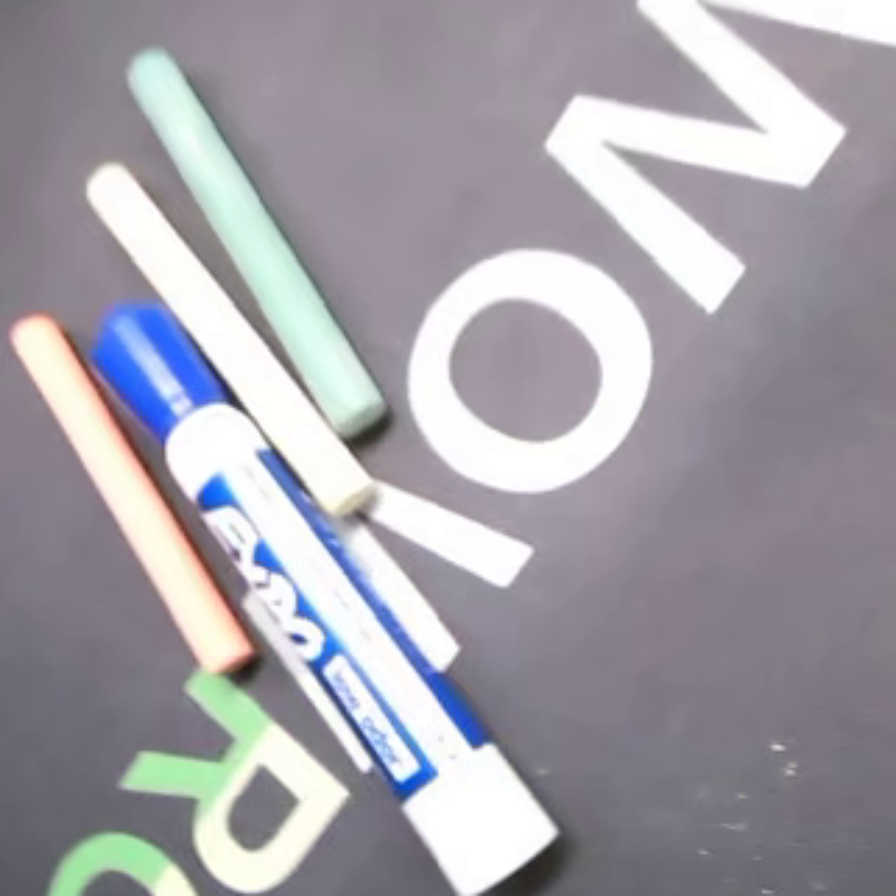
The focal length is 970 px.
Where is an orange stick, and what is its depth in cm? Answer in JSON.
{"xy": [154, 531], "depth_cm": 18.1}
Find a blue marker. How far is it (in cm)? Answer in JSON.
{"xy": [475, 816], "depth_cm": 14.6}
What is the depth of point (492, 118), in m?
0.161
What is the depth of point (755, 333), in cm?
14.5
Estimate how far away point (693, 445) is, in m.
0.149
